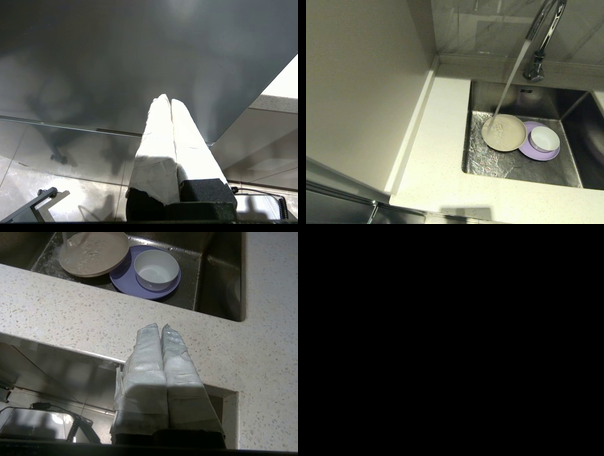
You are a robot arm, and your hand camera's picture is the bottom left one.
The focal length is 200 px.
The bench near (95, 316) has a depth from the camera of 26 cm.
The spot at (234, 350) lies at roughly 26 cm from the camera.
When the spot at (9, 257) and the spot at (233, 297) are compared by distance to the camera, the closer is the spot at (233, 297).
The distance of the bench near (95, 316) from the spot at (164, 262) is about 40 cm.
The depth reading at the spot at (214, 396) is 26 cm.
